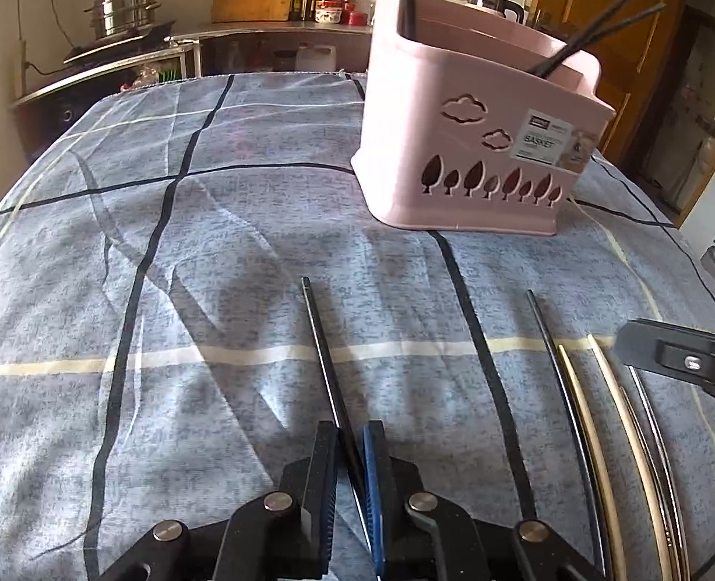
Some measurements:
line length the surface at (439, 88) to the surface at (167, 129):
0.26 meters
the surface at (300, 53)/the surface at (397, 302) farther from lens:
The surface at (300, 53)
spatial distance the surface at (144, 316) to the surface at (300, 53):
1.42 meters
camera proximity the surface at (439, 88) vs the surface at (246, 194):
The surface at (439, 88)
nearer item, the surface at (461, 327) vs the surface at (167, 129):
The surface at (461, 327)
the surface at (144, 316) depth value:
0.14 meters
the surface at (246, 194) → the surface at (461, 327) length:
0.15 meters
